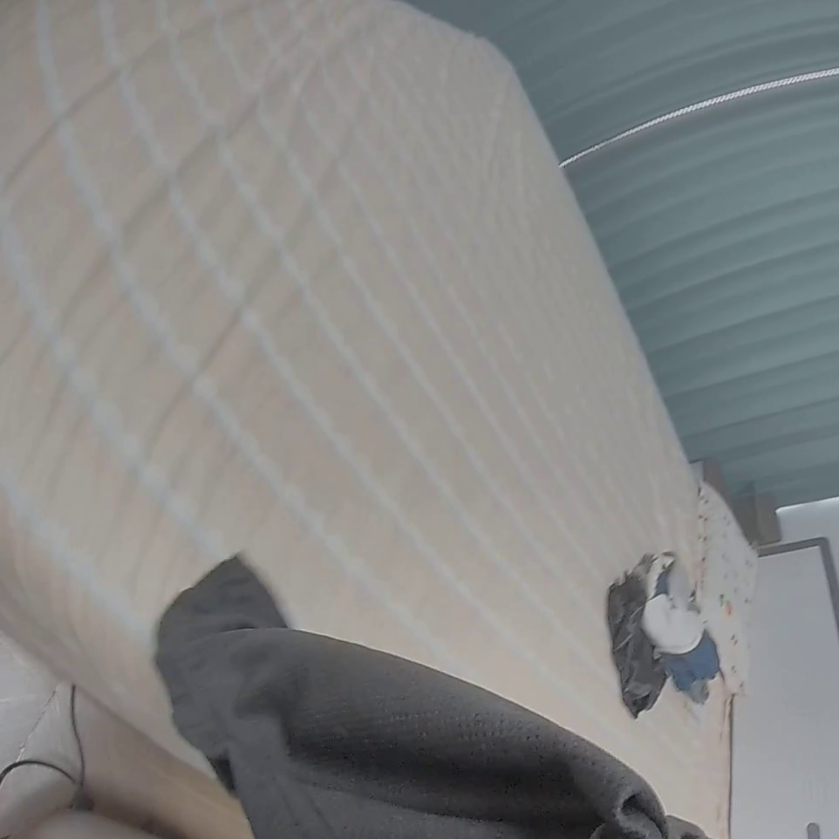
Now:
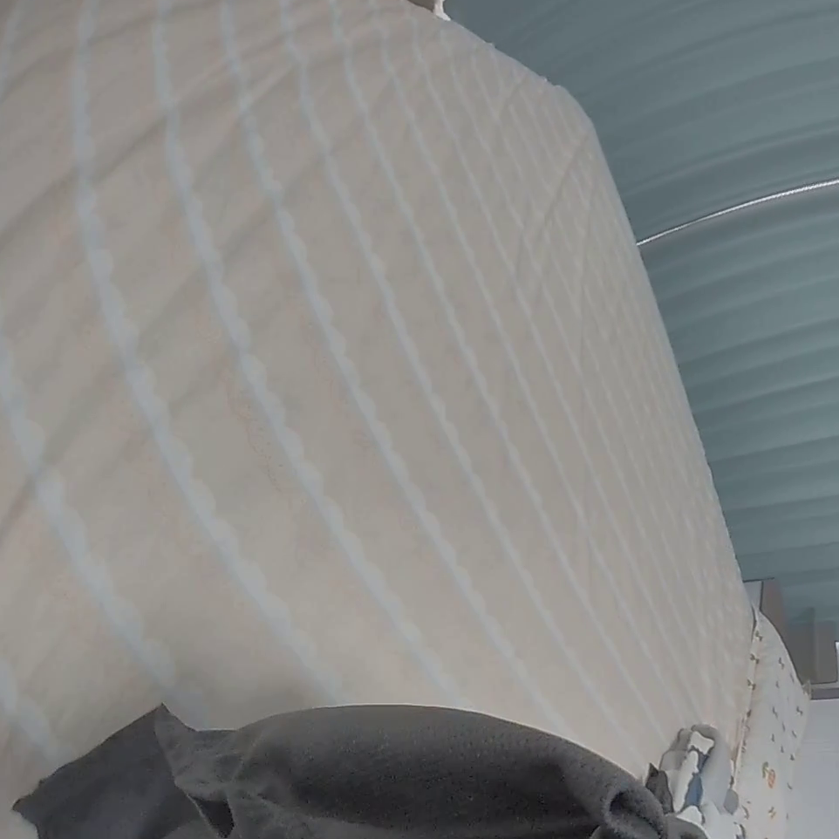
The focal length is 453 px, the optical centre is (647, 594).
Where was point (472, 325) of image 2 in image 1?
[464, 235]
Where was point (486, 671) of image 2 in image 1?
[505, 462]
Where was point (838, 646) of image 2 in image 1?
[778, 512]
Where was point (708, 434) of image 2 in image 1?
[643, 328]
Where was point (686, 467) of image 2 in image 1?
[626, 348]
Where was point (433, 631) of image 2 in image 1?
[471, 428]
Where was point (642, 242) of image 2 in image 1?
[567, 161]
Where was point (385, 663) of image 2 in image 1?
[447, 440]
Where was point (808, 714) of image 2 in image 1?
[757, 568]
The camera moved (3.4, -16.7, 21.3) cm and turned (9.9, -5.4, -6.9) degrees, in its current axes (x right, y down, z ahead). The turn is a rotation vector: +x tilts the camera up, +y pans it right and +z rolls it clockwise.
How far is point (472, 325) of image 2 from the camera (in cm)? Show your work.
Same point in image 1: (464, 235)
Lens distortion: too large to triangulate
Estimated depth ≈ 42.9 cm
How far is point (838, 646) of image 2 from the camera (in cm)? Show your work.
Same point in image 1: (778, 512)
Lens distortion: too large to triangulate
Estimated depth ≈ 189.3 cm
